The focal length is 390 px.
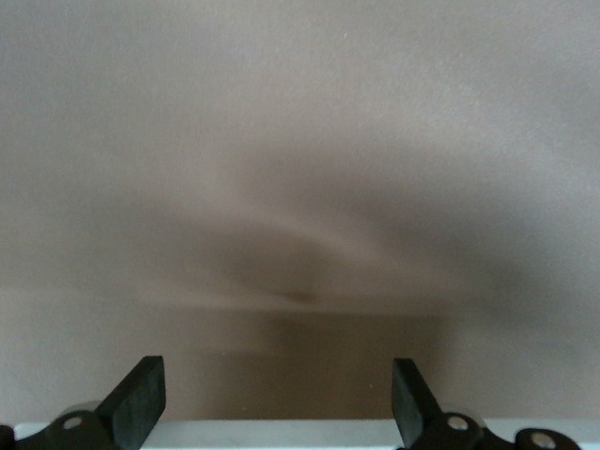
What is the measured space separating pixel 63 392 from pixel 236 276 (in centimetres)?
13.2

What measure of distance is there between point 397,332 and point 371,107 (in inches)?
5.02

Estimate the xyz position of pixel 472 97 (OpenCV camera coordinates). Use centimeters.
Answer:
(7.8, -5.8, 17.5)

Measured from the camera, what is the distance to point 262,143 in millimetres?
178

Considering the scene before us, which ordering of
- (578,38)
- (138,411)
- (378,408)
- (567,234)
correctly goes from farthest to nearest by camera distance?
(378,408)
(567,234)
(578,38)
(138,411)

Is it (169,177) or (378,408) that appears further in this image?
(378,408)

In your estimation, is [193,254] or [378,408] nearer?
[193,254]

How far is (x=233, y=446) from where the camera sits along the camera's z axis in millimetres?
138

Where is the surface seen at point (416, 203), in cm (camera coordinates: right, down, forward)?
(5.8, -1.1, 19.3)

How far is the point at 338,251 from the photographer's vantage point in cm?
20.1

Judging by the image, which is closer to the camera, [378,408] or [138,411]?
[138,411]

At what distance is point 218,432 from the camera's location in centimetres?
14.2

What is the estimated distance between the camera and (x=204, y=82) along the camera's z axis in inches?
6.58

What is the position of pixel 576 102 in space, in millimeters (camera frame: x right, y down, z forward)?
(129, -57, 178)

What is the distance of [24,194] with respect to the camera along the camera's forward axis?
18.1 centimetres

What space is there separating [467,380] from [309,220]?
0.151 meters

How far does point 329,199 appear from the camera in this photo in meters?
0.190

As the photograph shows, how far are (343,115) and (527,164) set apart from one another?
9.5 cm

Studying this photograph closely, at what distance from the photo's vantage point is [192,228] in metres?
0.192

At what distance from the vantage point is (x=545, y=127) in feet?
0.596

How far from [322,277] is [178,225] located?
0.079 metres

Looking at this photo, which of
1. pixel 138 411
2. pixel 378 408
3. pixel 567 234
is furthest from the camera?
pixel 378 408

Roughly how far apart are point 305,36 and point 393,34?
3.7 cm
